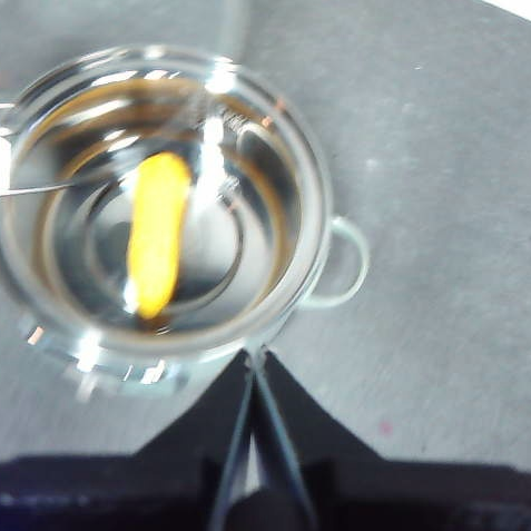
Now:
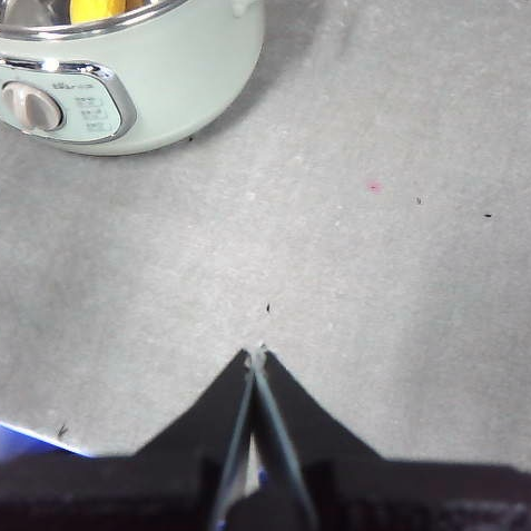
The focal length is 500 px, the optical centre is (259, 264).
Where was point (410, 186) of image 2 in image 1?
[417, 433]
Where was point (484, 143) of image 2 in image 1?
[483, 394]
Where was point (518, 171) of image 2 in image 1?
[506, 429]
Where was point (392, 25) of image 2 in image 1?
[416, 252]
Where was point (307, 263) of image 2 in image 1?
hidden
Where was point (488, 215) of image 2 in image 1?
hidden
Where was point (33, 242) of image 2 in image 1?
hidden
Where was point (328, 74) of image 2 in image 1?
[355, 299]
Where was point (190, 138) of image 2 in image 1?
hidden
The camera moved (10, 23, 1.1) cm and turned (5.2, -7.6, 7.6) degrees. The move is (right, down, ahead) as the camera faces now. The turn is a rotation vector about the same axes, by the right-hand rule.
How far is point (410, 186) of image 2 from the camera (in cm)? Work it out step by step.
Match in image 1: (417, 433)
Lens distortion: small
Corrected for the turn = (417, 433) rotated by (-5.2, 7.6, -7.6) degrees = (527, 467)
Disparity in y = 467 - 186 = 281 px
Pixels from centre = 467 - 264 = 203 px
Depth = (focal length * move down - pixels from centre * move ahead) / disparity = (500 * 23 - 203 * 1.1) / 281 = (11500 - 223.3) / 281 = 11276.7 / 281 = 40.1 cm
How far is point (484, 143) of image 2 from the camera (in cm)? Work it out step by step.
Match in image 1: (483, 394)
Lens distortion: small
Corrected for the turn = (483, 394) rotated by (-5.2, 7.6, -7.6) degrees = (596, 417)
Disparity in y = 417 - 143 = 274 px
Pixels from centre = 417 - 264 = 153 px
Depth = (focal length * move down - pixels from centre * move ahead) / disparity = (500 * 23 - 153 * 1.1) / 274 = (11500 - 168.3) / 274 = 11331.7 / 274 = 41.4 cm
